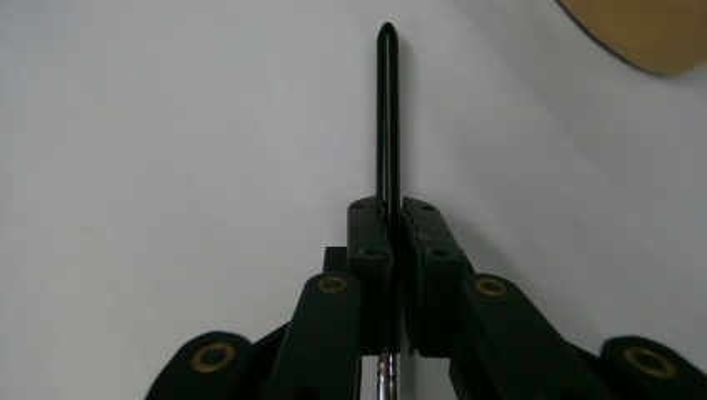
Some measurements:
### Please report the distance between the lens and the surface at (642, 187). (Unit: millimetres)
around 108 mm

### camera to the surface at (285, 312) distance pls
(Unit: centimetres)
around 11.6 cm

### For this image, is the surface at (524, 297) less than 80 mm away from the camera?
yes

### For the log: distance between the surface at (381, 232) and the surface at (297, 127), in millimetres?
around 65 mm

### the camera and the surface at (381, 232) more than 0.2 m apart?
no

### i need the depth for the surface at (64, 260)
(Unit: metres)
around 0.132 m

